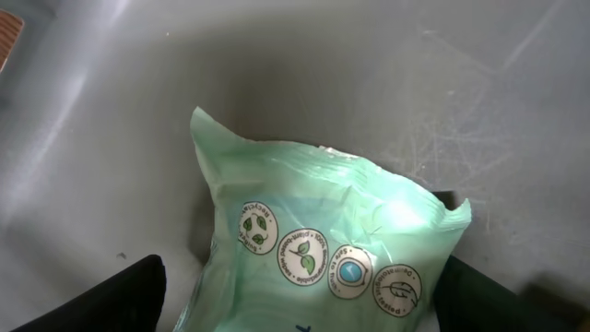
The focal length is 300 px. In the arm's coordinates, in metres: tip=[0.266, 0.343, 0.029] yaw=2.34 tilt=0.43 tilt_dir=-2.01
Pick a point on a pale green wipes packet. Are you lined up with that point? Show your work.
Pale green wipes packet: at (322, 241)
Where the gripper would land: (293, 273)
Offset right in the picture ≈ 0.009 m
Offset up in the picture ≈ 0.014 m
Picture right, in the arm's axes = (cos(yaw), sin(yaw)) = (cos(2.34), sin(2.34)) = (-0.696, 0.718)
Picture up, in the arm's axes = (-sin(yaw), cos(yaw)) = (-0.718, -0.696)
Move = offset right × picture right + offset up × picture up = 0.009 × (-0.696, 0.718) + 0.014 × (-0.718, -0.696) = (-0.016, -0.003) m
Target = tip + move = (0.266, 0.343) + (-0.016, -0.003) = (0.250, 0.340) m
Distance to move = √((-0.016)² + (-0.003)²) = 0.016 m
Lined up (within 0.02 m)? 0.016 < 0.02, so yes
